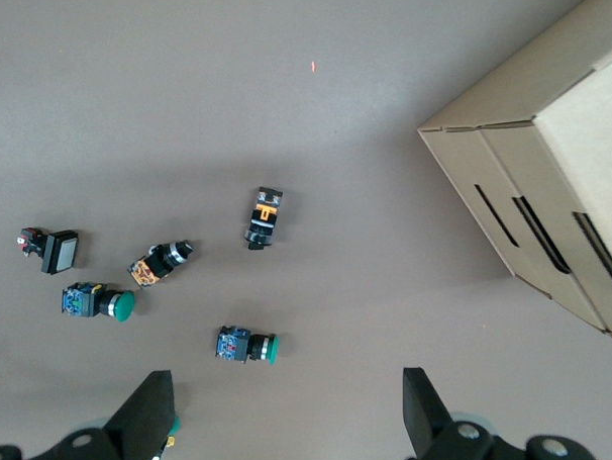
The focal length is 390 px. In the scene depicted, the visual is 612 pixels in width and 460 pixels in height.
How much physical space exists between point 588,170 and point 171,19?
0.44 m

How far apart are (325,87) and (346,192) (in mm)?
129

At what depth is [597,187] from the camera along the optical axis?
243 mm

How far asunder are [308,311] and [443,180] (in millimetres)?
247

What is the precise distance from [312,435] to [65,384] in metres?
0.36

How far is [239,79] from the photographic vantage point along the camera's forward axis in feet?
1.52

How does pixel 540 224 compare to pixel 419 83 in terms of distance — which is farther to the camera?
pixel 419 83

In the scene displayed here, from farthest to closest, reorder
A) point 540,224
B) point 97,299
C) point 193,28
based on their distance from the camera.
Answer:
point 97,299, point 193,28, point 540,224

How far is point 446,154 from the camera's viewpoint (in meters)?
0.43

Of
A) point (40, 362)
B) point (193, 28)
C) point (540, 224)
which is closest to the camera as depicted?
point (540, 224)

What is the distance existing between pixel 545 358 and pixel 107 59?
2.296 feet

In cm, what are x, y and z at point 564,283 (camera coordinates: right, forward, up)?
(25.2, 37.3, -5.2)

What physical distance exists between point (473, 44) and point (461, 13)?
38 mm

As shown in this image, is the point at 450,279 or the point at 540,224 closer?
the point at 540,224

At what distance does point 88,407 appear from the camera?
1.824ft

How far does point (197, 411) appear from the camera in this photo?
561mm

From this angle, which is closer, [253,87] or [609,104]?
[609,104]

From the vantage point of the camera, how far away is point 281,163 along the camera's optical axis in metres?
0.48

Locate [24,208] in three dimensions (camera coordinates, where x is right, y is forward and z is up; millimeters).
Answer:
(-351, 491, 27)

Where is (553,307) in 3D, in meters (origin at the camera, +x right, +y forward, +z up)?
(0.348, 0.535, -0.109)

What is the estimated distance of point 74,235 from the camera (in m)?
0.49

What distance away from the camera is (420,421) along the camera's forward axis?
0.12 meters

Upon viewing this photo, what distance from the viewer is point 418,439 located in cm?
12.6
